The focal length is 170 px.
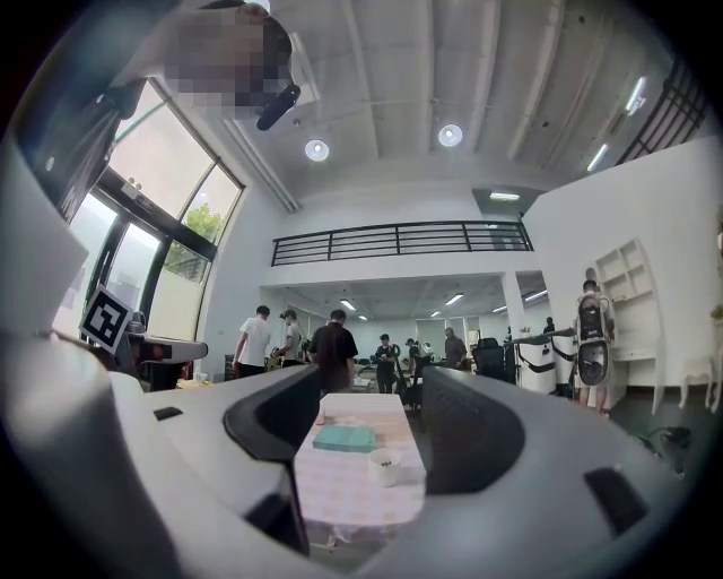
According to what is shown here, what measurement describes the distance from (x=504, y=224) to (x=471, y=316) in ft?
14.464

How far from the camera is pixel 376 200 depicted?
4.056 m

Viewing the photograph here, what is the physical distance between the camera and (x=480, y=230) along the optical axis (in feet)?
10.913

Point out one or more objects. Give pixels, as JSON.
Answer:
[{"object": "cup", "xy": [384, 464]}]

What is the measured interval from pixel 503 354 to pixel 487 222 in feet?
9.347

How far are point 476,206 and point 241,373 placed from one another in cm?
570.6

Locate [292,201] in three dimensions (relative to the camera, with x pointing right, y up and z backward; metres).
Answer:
(-2.100, 2.379, -4.306)

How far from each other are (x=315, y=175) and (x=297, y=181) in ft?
2.102

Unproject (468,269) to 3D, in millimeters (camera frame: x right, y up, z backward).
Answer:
(1919, 306, -2922)

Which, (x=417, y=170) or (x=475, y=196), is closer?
(x=417, y=170)

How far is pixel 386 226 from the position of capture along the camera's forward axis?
142.87 inches

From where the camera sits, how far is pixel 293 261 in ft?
13.046

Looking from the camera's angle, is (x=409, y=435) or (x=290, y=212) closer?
(x=409, y=435)

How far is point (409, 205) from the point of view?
3.846m

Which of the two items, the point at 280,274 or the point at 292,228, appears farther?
the point at 292,228

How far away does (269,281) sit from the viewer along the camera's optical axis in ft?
12.062

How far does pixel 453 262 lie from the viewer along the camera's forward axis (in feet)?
9.864

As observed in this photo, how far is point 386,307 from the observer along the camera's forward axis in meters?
6.048
